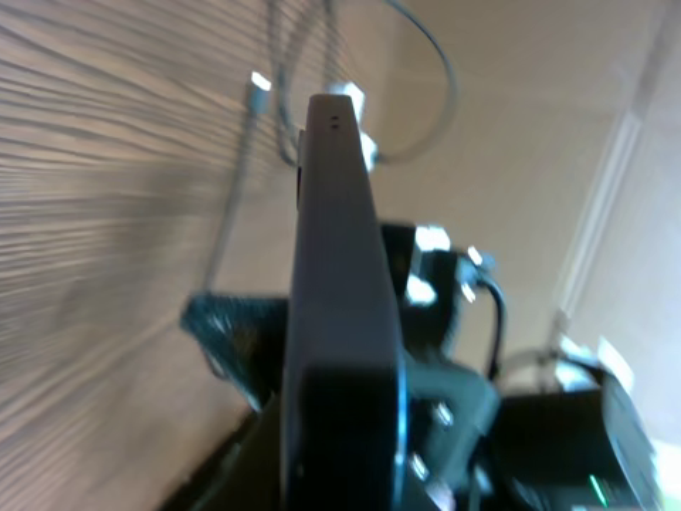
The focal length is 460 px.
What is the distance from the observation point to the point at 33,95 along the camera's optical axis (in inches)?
7.27

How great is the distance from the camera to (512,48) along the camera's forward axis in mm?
878

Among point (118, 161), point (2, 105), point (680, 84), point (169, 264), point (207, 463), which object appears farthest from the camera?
point (680, 84)

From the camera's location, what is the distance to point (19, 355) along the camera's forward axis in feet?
0.690

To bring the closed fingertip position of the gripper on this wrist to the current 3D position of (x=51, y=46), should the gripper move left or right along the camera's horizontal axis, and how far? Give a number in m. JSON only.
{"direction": "left", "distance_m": 0.115}

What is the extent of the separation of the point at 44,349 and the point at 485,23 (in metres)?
0.920

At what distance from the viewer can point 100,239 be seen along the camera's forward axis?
0.806ft

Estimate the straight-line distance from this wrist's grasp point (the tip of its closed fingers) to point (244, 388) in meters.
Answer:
0.162

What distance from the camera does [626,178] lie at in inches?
34.03

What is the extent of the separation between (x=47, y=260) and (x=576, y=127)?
0.902 m

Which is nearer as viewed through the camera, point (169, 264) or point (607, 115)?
point (169, 264)

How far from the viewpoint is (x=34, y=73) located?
0.182 m

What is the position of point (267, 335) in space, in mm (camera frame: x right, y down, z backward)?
(-40, 44, -249)

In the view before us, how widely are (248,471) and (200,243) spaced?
0.312m

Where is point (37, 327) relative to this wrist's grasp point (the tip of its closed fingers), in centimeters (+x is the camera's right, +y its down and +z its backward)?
(-14.3, 0.2, -12.3)

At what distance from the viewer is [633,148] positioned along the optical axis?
2.804 feet

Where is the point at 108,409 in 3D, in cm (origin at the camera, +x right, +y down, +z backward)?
(-15.4, 10.2, -29.3)

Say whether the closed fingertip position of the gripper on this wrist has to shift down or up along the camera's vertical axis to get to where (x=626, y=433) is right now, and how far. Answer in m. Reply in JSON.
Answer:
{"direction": "down", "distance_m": 0.052}

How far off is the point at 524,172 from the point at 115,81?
821 mm

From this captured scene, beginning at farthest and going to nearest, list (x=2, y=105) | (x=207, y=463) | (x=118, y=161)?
1. (x=207, y=463)
2. (x=118, y=161)
3. (x=2, y=105)

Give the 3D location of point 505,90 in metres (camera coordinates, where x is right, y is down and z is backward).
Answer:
(0.308, -0.311, -0.892)

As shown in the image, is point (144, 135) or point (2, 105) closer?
point (2, 105)

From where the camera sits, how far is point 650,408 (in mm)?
916

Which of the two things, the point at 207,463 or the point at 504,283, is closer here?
the point at 207,463

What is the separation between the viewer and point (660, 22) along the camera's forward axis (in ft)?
2.677

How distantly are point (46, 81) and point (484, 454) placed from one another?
0.286 metres

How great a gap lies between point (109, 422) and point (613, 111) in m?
0.923
